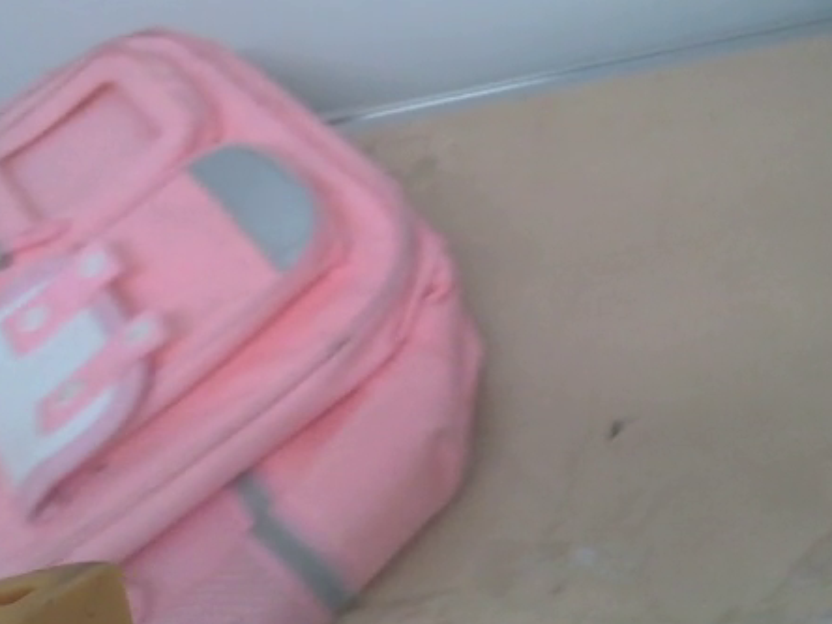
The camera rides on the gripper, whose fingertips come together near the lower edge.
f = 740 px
How far would my fingertips travel in a straight line to get to the bag seen at [137, 394]? Measure in centimetres.
I'd put it at 21.5 centimetres.

